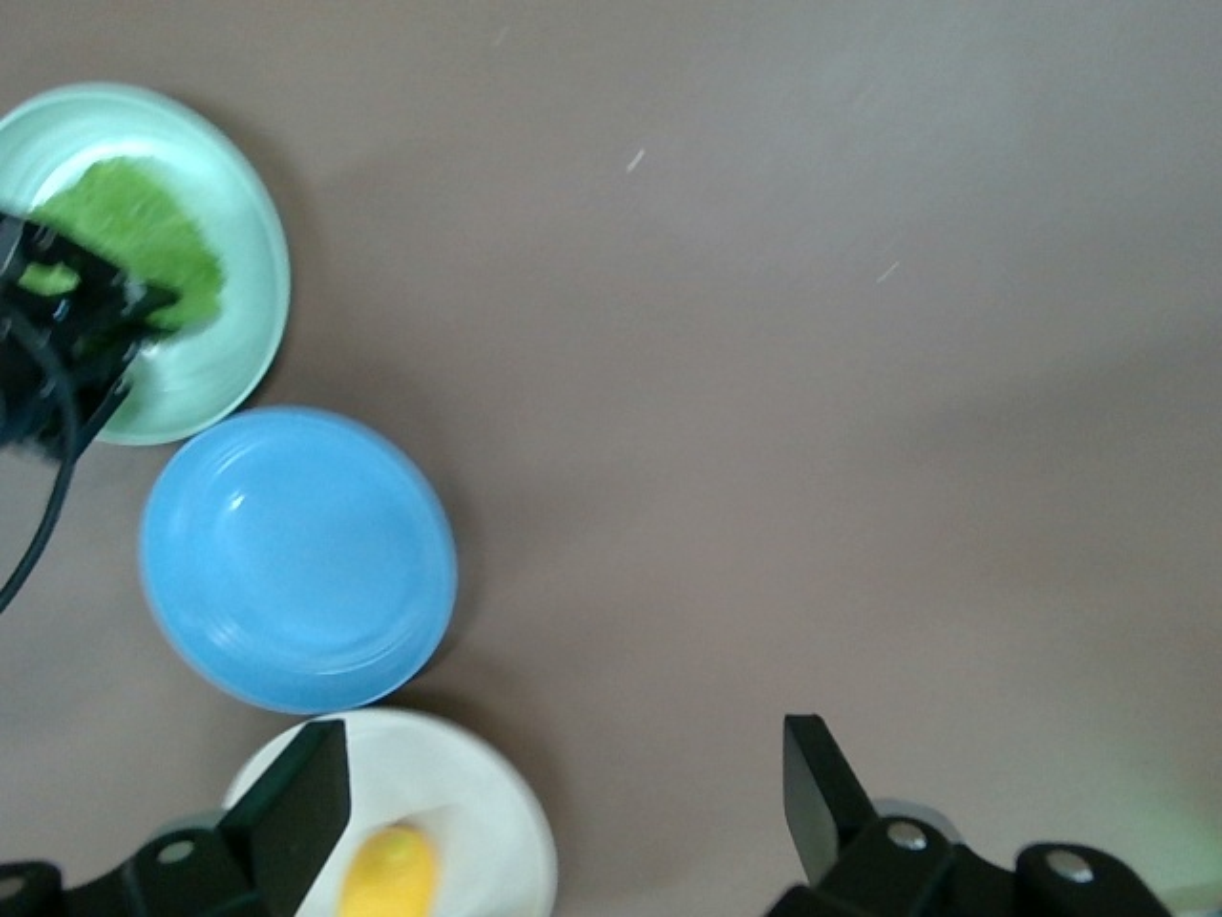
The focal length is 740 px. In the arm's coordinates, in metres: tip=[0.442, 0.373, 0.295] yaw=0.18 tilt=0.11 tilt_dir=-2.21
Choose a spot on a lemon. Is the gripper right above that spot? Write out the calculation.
Lemon: pixel (388, 872)
Where the gripper would land: (633, 464)
Offset right in the image ~ -0.153 m
Offset up in the image ~ -0.249 m
Image right, in the arm's axes = (cos(yaw), sin(yaw)) = (cos(0.18), sin(0.18)) = (0.984, 0.179)
Image up, in the arm's axes = (-sin(yaw), cos(yaw)) = (-0.179, 0.984)
Move = offset right * image right + offset up * image up = -0.153 * (0.984, 0.179) + (-0.249) * (-0.179, 0.984) = (-0.106, -0.272) m
Target = tip + move = (0.442, 0.373) + (-0.106, -0.272) = (0.336, 0.101) m
Distance to move = sqrt((-0.106)**2 + (-0.272)**2) = 0.292 m
Lined up (within 0.02 m)? 0.292 >= 0.02, so no
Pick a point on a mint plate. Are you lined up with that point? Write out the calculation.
Mint plate: pixel (230, 363)
Where the gripper would land: (633, 464)
Offset right in the image ~ -0.239 m
Offset up in the image ~ 0.067 m
Image right, in the arm's axes = (cos(yaw), sin(yaw)) = (cos(0.18), sin(0.18)) = (0.984, 0.179)
Image up, in the arm's axes = (-sin(yaw), cos(yaw)) = (-0.179, 0.984)
Move = offset right * image right + offset up * image up = -0.239 * (0.984, 0.179) + 0.067 * (-0.179, 0.984) = (-0.247, 0.023) m
Target = tip + move = (0.442, 0.373) + (-0.247, 0.023) = (0.195, 0.396) m
Distance to move = sqrt((-0.247)**2 + 0.023**2) = 0.248 m
Lined up (within 0.02 m)? 0.248 >= 0.02, so no
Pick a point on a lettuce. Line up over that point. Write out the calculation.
Lettuce: pixel (134, 220)
Where the gripper would land: (633, 464)
Offset right in the image ~ -0.285 m
Offset up in the image ~ 0.149 m
Image right, in the arm's axes = (cos(yaw), sin(yaw)) = (cos(0.18), sin(0.18)) = (0.984, 0.179)
Image up, in the arm's axes = (-sin(yaw), cos(yaw)) = (-0.179, 0.984)
Move = offset right * image right + offset up * image up = -0.285 * (0.984, 0.179) + 0.149 * (-0.179, 0.984) = (-0.307, 0.096) m
Target = tip + move = (0.442, 0.373) + (-0.307, 0.096) = (0.135, 0.469) m
Distance to move = sqrt((-0.307)**2 + 0.096**2) = 0.322 m
Lined up before the move (within 0.02 m)? 0.322 >= 0.02, so no
